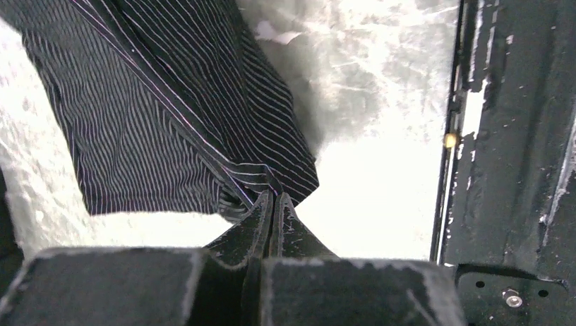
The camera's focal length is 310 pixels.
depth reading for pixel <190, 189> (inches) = 11.2
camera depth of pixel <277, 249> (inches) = 3.1
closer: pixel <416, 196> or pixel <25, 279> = pixel <25, 279>
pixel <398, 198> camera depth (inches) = 9.3
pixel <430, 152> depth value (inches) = 8.6
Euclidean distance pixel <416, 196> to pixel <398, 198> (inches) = 0.5
